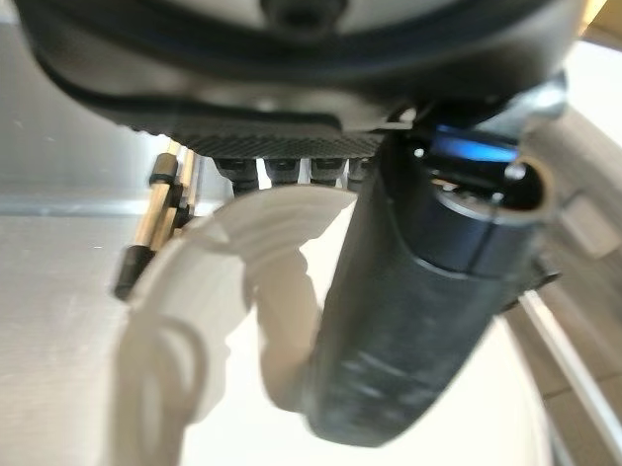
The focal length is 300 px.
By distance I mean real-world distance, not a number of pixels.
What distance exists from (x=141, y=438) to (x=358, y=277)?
9.5 centimetres

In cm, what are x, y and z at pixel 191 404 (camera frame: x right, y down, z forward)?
(-4.4, 6.3, 11.0)

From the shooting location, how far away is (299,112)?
0.193ft

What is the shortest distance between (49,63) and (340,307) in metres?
0.068

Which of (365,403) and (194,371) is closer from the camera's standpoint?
(365,403)

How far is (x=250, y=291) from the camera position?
0.125 meters

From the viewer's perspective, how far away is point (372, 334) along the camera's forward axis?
0.196ft

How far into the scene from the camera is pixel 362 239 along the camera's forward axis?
6.1 cm

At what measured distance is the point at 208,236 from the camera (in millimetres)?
113

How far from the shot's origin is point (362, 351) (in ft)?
0.206

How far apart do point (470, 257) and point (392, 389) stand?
0.038 metres

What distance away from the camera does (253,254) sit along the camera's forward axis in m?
0.123

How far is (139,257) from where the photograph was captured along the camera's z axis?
0.121 m

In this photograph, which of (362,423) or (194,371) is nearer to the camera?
(362,423)

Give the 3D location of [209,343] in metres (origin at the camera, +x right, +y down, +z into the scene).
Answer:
(-0.039, 0.043, 0.116)

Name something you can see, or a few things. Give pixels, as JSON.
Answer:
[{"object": "plate", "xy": [240, 391]}]

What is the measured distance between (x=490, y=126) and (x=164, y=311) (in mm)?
110

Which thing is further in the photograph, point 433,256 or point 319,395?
point 319,395
